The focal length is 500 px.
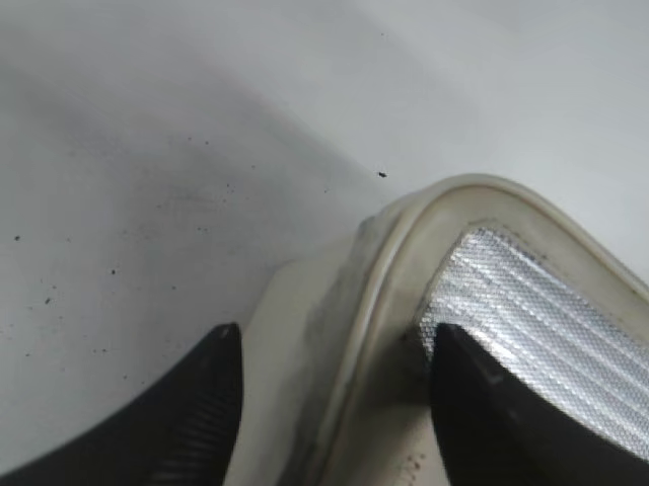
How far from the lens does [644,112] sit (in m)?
0.340

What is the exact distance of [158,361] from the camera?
237mm

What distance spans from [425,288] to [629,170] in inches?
10.57

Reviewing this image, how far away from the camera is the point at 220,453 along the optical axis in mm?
101

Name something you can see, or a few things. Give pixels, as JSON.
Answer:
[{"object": "window", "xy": [537, 324]}]

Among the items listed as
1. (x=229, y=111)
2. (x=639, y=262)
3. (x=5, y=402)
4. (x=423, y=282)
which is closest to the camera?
(x=423, y=282)

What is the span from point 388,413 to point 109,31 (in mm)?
233

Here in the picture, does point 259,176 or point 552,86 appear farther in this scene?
point 552,86

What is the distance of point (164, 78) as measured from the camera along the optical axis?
25.9 cm

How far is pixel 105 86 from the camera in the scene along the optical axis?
25.0 centimetres

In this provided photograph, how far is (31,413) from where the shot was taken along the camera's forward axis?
0.220 m

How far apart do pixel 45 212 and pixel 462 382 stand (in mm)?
212

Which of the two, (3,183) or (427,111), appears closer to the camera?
(3,183)

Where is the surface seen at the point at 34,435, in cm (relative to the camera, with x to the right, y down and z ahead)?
(-12.6, 9.1, 21.9)

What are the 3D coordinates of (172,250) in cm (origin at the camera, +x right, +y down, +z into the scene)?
(-7.5, 1.2, 24.6)

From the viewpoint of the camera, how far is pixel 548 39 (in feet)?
1.076

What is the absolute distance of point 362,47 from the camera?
0.292 meters

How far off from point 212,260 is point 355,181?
89 mm
